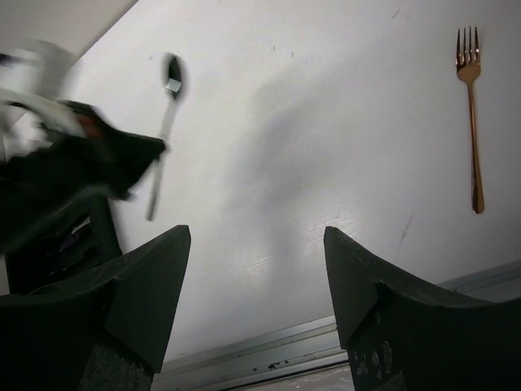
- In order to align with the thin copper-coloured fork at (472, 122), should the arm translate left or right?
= right
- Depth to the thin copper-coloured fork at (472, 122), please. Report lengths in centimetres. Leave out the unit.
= 36.3
